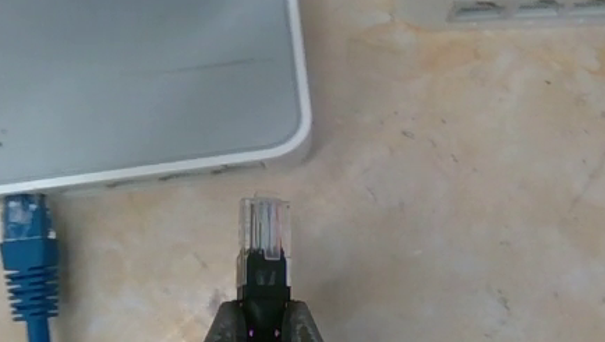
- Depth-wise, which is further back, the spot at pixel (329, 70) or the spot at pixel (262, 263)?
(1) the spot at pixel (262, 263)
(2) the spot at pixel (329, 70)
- 2
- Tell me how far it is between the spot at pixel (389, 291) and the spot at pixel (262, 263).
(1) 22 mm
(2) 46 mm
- 2
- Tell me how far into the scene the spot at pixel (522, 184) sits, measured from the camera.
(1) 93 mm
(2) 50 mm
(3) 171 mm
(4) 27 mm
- 3
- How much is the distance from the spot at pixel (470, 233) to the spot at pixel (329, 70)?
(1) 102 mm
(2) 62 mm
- 2
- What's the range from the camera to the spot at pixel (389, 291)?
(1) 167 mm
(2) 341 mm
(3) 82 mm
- 1
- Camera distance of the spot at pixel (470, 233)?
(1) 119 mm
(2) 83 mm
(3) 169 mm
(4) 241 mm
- 3
